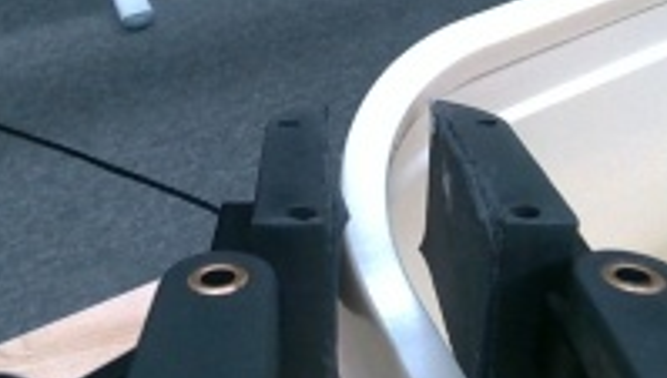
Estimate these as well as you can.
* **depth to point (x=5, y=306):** 109.0 cm
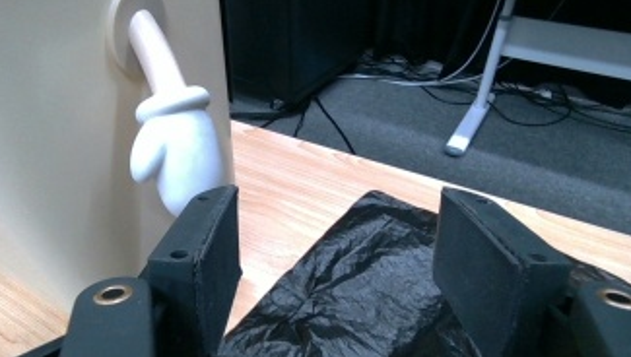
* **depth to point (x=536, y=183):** 141.3 cm
